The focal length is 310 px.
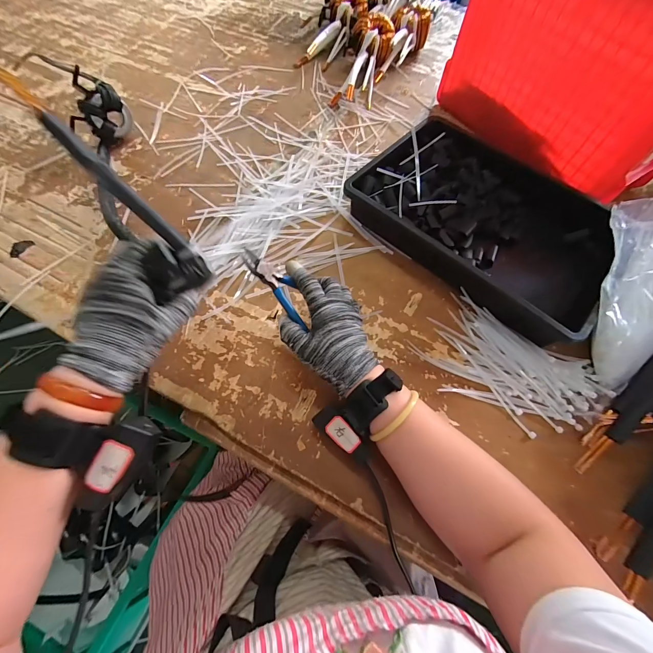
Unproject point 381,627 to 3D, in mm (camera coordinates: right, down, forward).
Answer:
(35, 191, 199)

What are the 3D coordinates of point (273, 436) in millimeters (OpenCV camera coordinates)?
(-63, 128, 368)

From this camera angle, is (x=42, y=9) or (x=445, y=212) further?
(x=42, y=9)

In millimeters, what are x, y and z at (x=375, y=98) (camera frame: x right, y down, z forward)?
(101, -472, 651)

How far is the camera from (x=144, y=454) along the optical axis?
259 millimetres

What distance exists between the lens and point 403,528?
0.33 meters

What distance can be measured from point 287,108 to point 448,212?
0.39 meters

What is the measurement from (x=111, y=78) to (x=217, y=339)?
0.65 meters

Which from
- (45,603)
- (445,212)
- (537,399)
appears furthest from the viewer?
(45,603)

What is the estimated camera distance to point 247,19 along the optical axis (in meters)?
0.77

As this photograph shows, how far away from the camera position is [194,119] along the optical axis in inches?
23.60

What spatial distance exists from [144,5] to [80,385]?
3.427ft

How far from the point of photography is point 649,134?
1.368 ft

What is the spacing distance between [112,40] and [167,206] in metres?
0.55

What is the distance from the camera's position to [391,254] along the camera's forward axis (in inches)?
19.05

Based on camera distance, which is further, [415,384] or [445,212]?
[445,212]

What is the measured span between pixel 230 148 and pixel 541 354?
1.955 feet

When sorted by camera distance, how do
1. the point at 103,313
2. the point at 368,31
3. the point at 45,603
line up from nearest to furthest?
the point at 103,313 < the point at 368,31 < the point at 45,603

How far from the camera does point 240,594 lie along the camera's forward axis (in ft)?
1.25

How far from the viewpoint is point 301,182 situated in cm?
53.1

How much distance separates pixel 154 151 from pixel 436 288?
53.9cm

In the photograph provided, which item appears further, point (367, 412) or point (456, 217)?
point (456, 217)

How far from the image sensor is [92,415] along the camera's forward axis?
0.25 m
